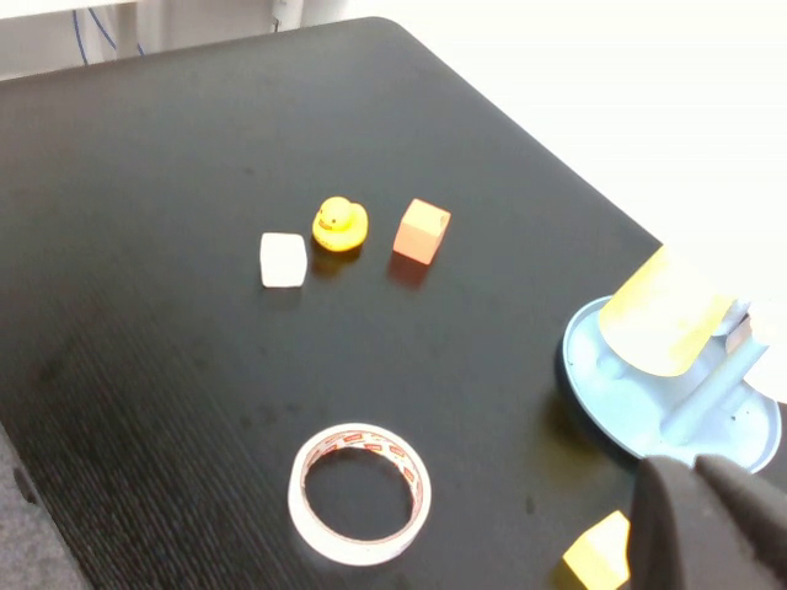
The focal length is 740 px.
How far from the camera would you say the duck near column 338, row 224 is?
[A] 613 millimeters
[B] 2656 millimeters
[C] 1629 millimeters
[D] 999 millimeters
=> A
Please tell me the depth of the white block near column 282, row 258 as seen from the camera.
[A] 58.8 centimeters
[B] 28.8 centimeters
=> A
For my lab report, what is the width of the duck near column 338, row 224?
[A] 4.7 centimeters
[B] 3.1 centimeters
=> A
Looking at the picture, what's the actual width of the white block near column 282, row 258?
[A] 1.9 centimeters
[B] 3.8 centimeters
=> B
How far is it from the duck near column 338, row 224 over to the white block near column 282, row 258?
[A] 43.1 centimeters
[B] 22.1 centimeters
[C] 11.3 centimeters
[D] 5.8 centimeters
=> D
